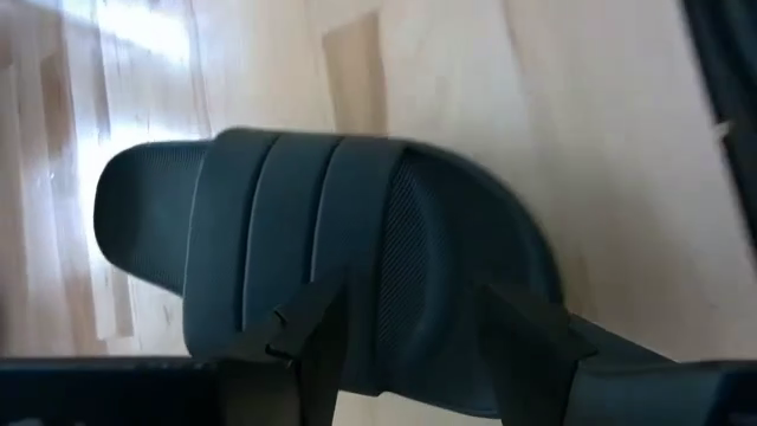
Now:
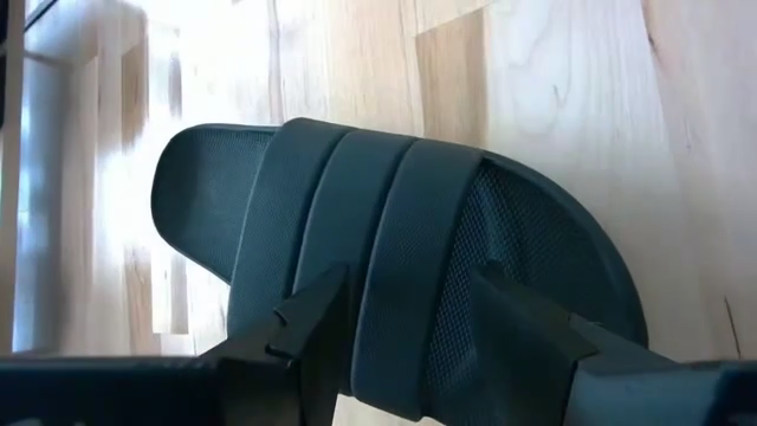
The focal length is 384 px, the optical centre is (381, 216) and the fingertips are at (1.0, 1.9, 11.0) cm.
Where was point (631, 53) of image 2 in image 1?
[496, 47]
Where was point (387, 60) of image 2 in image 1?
[298, 59]
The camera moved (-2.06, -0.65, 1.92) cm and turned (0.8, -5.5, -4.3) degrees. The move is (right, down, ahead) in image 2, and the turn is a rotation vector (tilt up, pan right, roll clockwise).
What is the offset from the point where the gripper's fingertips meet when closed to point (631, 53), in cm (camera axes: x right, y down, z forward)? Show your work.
In image 1: (496, 47)
Lens distortion: small
Corrected for the turn = (496, 47) rotated by (-0.8, 5.5, 4.3) degrees = (549, 58)
Parallax in x = 549 − 631 = -82 px
Pixels from centre = 549 − 381 = 168 px
Depth = (focal length × move right − pixels from centre × move ahead) ÷ parallax = (384 × (-2.06) − 168 × 1.92) ÷ (-82) = (-791.04 − 322.56) ÷ (-82) = -1113.6 ÷ (-82) = 13.6 cm
Right of the camera = (x − centre x) × depth ÷ focal length = (631 − 381) × 13.6 ÷ 384 = 8.9 cm
Down from the camera = (y − centre y) × depth ÷ focal length = (53 − 216) × 13.6 ÷ 384 = -5.8 cm
From the fingertips = (right, down, depth) − fingertips = (8.9, -5.8, 13.6) − (1.0, 1.9, 11.0) = (7.9, -7.7, 2.6) cm
Would the fingertips close on that exact spot? no
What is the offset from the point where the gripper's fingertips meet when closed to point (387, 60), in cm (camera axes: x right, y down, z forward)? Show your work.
In image 1: (298, 59)
Lens distortion: small
Corrected for the turn = (298, 59) rotated by (-0.8, 5.5, 4.3) degrees = (348, 63)
Parallax in x = 348 − 387 = -39 px
Pixels from centre = 348 − 381 = -33 px
Depth = (focal length × move right − pixels from centre × move ahead) ÷ parallax = (384 × (-2.06) − (-33) × 1.92) ÷ (-39) = (-791.04 − (-63.36)) ÷ (-39) = -727.68 ÷ (-39) = 18.7 cm
Right of the camera = (x − centre x) × depth ÷ focal length = (387 − 381) × 18.7 ÷ 384 = 0.3 cm
Down from the camera = (y − centre y) × depth ÷ focal length = (60 − 216) × 18.7 ÷ 384 = -7.6 cm
From the fingertips = (right, down, depth) − fingertips = (0.3, -7.6, 18.7) − (1.0, 1.9, 11.0) = (-0.7, -9.5, 7.7) cm
Would the fingertips close on that exact spot? no
